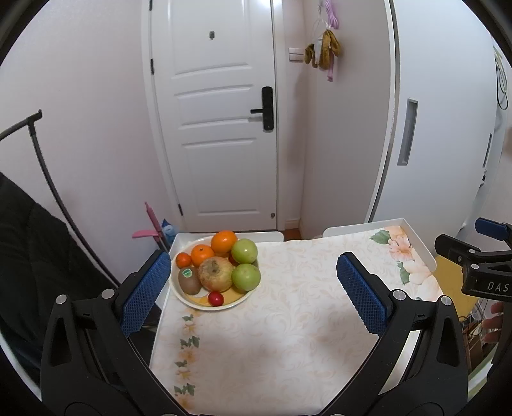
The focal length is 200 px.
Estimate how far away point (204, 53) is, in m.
0.899
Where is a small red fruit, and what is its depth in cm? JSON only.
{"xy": [216, 298], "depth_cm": 32.1}
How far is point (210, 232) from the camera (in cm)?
161.3
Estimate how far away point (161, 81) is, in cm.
96.4
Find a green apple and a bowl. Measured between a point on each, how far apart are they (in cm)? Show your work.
Green apple: pixel (246, 276), depth ~ 32.0 cm
Bowl: pixel (185, 298), depth ~ 32.7 cm
Gap in the image plane ~ 13.2 cm
Depth gap = 32.7 - 32.0 = 0.7 cm
Distance = sqrt(gap in the image plane**2 + depth gap**2) = sqrt(13.2**2 + 0.7**2) = 13.2 cm
